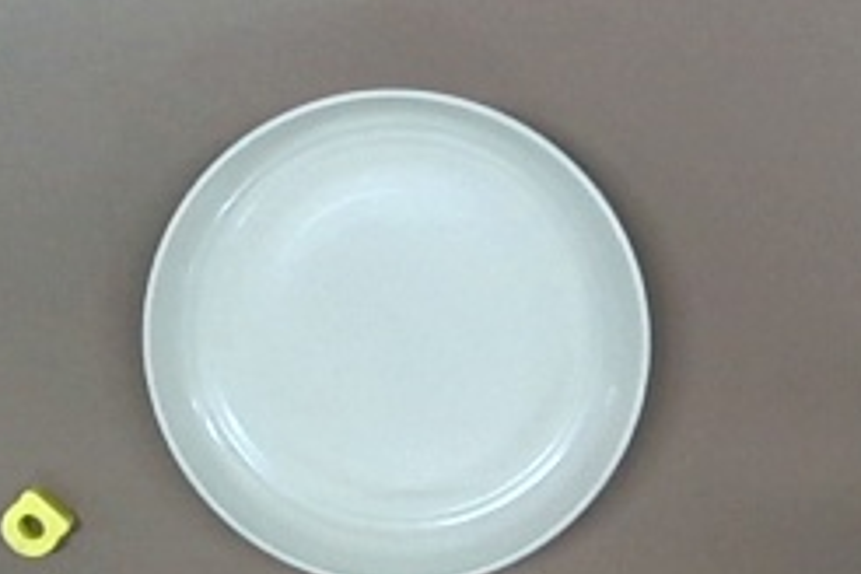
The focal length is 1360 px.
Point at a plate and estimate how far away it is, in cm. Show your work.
Pixel: (397, 313)
Edges: (145, 339), (649, 339)
Span in the image = 649 - 145 = 504 px
True span: about 19.7 cm
Distance from the camera = focal length * true span / span in the image = 1360 * 19.7 / 504 = 53.2 cm
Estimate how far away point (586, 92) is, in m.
0.541
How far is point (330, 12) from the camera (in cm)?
54.1
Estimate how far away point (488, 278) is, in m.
0.545
